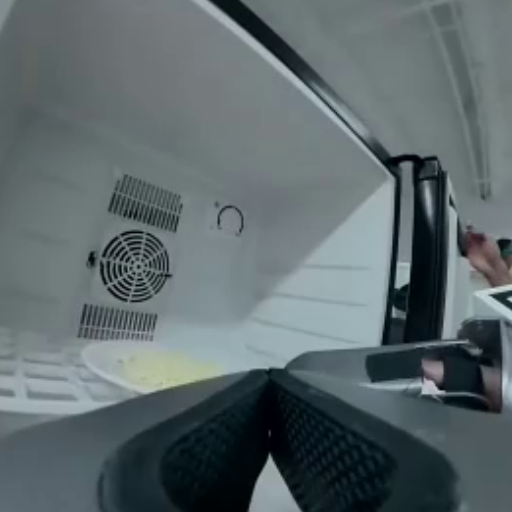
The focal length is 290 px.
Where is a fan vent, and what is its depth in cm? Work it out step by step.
Position in the image: (134, 261)
Edges: (134, 230), (134, 303)
Span in pixels = 303 - 230 = 73 px
Actual span ≈ 8.1 cm
Distance from the camera = focal length × actual span / span in pixels = 290 × 8.1 / 73 = 32.2 cm
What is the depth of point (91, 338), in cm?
27.3
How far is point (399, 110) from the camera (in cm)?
307.5
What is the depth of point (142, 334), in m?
0.313
